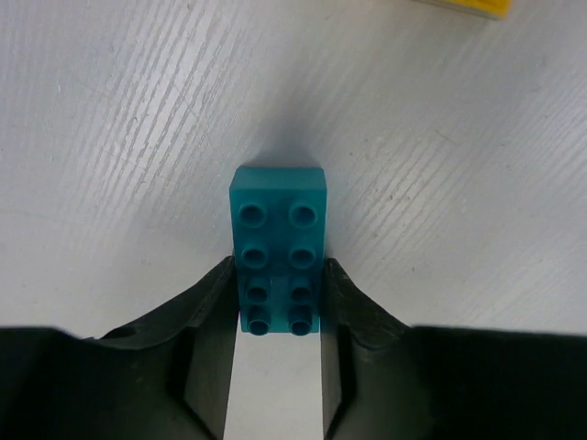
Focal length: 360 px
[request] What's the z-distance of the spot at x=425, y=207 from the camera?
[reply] 13.6 centimeters.
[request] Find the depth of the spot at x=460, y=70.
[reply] 11.2 centimeters.
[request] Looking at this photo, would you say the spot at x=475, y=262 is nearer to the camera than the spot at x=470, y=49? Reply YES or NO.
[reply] NO.
